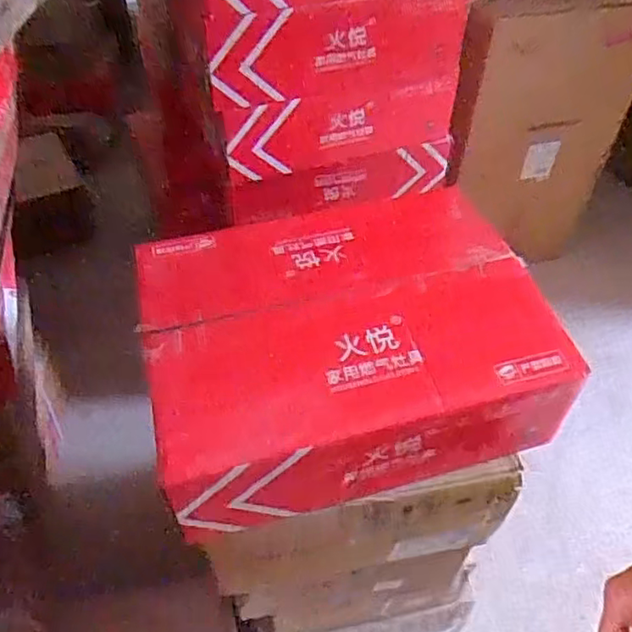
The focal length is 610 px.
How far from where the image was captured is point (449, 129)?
1.165 meters

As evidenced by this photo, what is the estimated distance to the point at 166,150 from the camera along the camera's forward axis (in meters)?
0.968

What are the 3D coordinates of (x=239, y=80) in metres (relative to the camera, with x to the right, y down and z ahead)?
(-0.111, -0.341, 0.874)

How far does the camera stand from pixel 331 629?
37.36 inches

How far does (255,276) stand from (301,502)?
24.0 centimetres

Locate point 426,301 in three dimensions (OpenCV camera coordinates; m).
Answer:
(0.115, -0.015, 0.632)

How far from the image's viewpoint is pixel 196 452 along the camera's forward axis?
0.511m

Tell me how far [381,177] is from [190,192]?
0.357 meters

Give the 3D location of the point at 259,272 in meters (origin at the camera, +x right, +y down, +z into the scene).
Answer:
(-0.062, -0.048, 0.661)

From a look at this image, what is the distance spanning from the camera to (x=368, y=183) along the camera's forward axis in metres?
1.139

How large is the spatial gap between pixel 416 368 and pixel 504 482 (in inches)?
7.48

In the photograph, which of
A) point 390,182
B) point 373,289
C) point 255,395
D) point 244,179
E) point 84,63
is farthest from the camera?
point 390,182

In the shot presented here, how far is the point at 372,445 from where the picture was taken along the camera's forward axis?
0.570m

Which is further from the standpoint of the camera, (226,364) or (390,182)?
(390,182)

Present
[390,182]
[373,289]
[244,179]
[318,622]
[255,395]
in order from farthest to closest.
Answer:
[390,182] → [244,179] → [318,622] → [373,289] → [255,395]

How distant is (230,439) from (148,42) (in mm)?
697

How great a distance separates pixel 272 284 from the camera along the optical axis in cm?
64.3

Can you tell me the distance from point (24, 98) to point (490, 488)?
74.9cm

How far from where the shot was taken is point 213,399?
0.552 metres

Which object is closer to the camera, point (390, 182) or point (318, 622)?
point (318, 622)

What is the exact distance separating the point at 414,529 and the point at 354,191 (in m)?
0.661

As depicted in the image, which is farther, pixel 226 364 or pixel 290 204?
pixel 290 204

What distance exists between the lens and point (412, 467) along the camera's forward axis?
0.629 m
